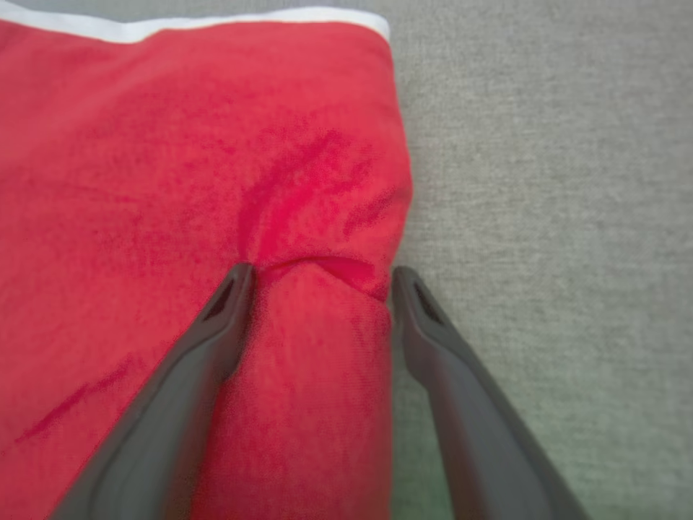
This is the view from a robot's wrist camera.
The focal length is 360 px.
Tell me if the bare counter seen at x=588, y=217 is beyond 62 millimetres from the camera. yep
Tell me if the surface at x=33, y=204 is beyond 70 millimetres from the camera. yep
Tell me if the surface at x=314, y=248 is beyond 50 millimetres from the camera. yep
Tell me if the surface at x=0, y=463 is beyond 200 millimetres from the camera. nope
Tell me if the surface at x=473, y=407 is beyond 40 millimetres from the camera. yep
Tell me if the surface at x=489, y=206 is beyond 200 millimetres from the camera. nope
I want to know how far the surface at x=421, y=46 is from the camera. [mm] roughly 135 millimetres
